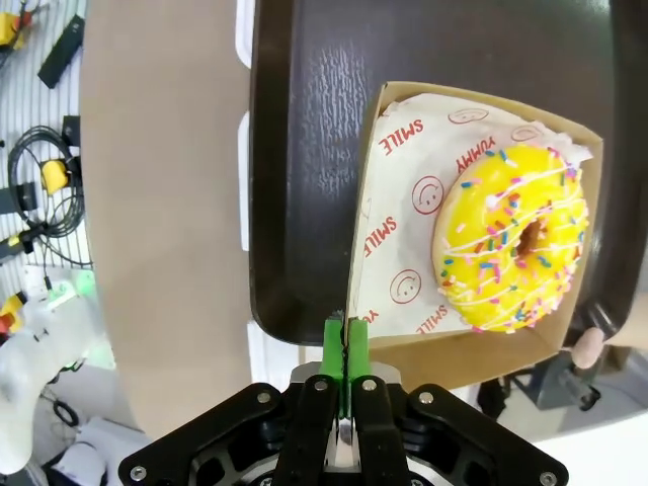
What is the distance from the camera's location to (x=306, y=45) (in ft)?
1.205

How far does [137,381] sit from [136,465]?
0.575 metres

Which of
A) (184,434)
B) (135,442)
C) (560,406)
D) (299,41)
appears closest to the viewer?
(184,434)

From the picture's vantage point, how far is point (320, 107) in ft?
1.275

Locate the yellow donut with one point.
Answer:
[516,238]

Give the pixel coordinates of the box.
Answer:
(476, 354)

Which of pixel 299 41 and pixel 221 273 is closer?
pixel 299 41

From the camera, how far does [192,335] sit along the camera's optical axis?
509mm

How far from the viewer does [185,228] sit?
463mm

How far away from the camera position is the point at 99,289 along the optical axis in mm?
494

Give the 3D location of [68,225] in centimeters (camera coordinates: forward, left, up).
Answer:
(61.8, 53.3, 5.2)

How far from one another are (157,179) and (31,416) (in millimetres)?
477

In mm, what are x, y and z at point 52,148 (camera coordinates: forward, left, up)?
(571, 558, 206)

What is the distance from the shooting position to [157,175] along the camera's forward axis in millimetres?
444

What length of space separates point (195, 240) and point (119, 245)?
4.94 inches

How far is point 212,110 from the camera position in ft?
1.374

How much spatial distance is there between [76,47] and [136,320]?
53.7 centimetres

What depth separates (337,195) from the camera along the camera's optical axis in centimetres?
41.2

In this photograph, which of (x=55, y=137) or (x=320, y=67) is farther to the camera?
(x=55, y=137)
